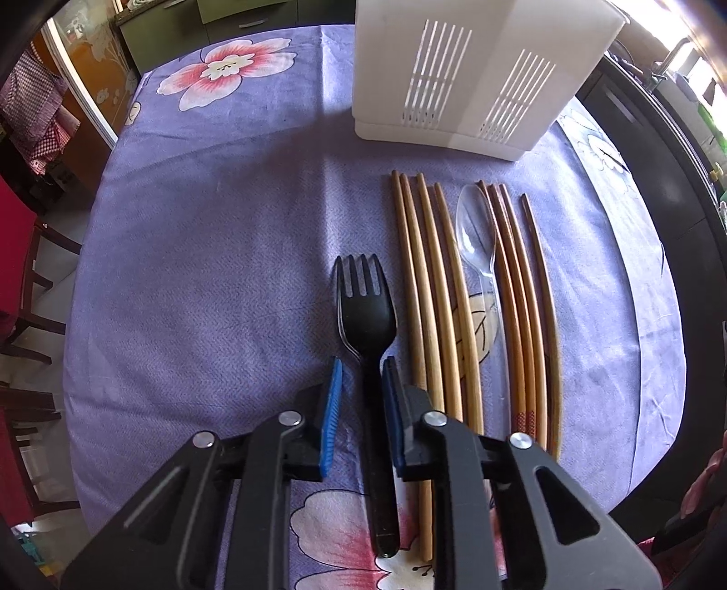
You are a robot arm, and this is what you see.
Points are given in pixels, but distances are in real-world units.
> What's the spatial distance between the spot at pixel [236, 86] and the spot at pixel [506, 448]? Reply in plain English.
Taking depth into account, the spot at pixel [236, 86] and the spot at pixel [506, 448] are 31.0 centimetres apart.
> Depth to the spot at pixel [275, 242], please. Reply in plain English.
Relative to the camera, the spot at pixel [275, 242] sits at a depth of 14.3 centimetres.
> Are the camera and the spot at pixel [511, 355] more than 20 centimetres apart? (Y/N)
N
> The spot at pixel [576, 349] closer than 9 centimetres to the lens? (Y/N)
N
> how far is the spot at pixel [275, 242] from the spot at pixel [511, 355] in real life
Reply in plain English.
The Euclidean distance from the spot at pixel [511, 355] to the spot at pixel [275, 242] measures 14.2 centimetres.
